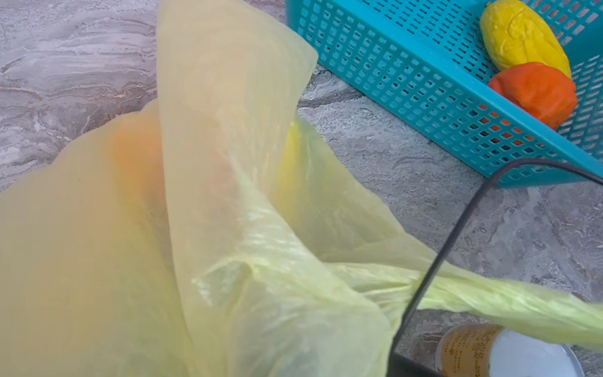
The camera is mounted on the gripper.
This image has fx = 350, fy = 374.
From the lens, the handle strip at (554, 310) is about 6.8 inches away.
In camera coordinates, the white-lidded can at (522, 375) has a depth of 11.0 inches.
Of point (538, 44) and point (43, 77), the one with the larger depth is point (538, 44).
